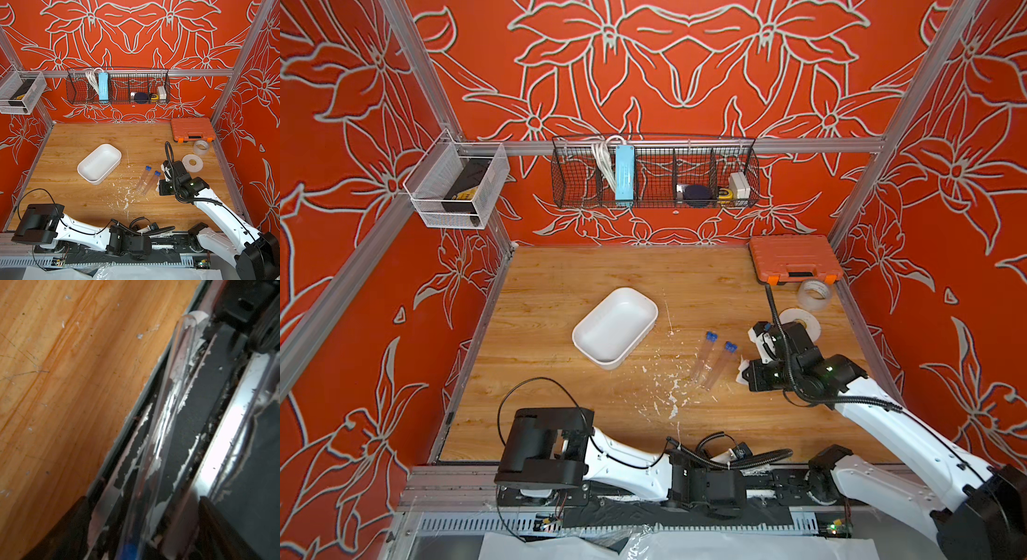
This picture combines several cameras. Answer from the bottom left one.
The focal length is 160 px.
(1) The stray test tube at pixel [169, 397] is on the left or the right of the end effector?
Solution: Right.
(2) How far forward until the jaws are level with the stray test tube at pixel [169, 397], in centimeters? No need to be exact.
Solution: 4 cm.
